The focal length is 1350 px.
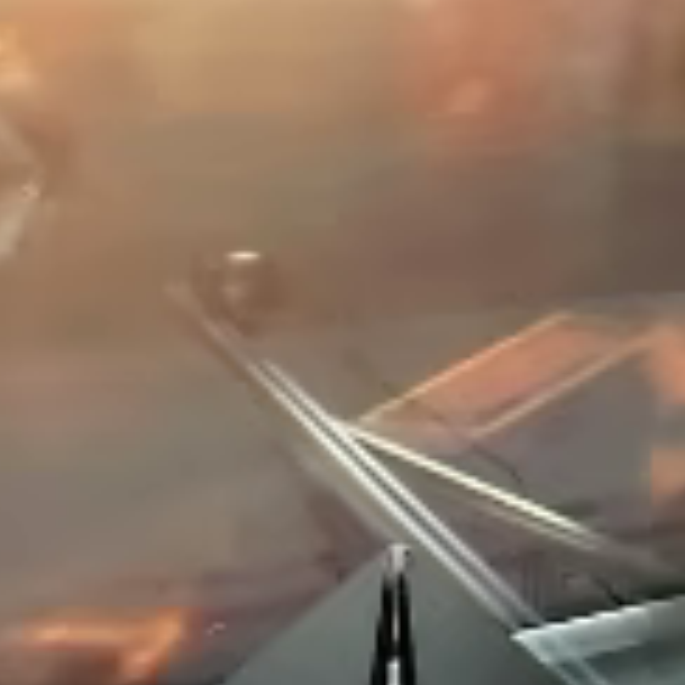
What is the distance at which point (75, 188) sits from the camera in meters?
0.291

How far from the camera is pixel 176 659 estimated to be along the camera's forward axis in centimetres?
33.3

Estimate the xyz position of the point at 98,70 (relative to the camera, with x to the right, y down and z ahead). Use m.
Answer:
(-0.051, -0.057, 0.285)

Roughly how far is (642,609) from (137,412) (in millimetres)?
161

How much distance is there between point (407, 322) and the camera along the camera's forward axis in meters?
0.329

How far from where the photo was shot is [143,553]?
32.1cm

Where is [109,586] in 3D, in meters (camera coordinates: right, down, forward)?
(-0.055, 0.058, 0.320)

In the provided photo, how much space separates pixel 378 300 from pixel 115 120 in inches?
2.99

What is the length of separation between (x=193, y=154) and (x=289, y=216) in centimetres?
2.7

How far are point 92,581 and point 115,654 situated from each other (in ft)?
0.068

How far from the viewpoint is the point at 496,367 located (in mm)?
341

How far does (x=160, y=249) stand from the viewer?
301 millimetres

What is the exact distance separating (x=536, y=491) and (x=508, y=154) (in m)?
0.092

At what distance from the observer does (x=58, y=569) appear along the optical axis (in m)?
0.314

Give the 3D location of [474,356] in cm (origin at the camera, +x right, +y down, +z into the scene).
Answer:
(3.3, 0.4, 33.8)

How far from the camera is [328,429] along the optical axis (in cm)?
32.9

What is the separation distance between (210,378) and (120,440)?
0.98 inches

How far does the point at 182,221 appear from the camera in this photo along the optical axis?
0.301m
